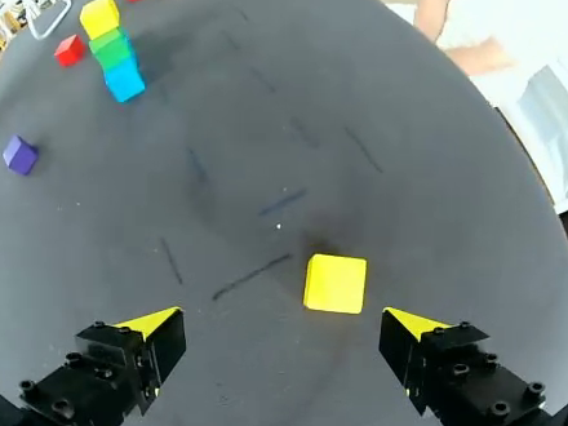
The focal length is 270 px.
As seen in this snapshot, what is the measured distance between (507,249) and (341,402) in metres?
0.18

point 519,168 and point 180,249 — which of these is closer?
point 180,249

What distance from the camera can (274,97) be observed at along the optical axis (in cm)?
21.1

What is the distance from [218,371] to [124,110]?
0.23m

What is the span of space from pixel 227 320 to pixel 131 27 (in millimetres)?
367

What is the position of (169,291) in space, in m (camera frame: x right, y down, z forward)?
(-0.077, 0.052, 0.168)

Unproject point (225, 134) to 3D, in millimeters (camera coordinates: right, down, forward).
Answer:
(-45, -60, 201)

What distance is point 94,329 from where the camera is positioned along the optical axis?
0.06 m

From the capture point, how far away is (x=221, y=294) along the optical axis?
0.549ft

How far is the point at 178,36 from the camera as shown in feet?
0.79

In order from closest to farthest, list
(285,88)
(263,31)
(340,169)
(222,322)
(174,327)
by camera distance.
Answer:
(174,327), (222,322), (340,169), (285,88), (263,31)

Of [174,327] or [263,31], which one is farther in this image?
[263,31]

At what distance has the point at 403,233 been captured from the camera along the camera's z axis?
179 millimetres

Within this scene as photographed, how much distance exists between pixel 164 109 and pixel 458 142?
26.1cm

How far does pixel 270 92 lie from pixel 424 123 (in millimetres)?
135

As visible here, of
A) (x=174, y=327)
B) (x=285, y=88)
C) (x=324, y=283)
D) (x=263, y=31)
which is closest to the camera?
(x=174, y=327)

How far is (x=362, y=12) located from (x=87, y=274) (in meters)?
0.39

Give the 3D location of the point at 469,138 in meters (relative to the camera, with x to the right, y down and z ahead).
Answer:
(0.170, -0.069, 0.203)

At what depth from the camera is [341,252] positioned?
175 millimetres

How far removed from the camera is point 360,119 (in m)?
0.20

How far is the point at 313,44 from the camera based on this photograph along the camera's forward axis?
0.761 ft

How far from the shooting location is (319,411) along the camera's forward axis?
0.473 ft

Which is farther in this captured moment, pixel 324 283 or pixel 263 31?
pixel 263 31
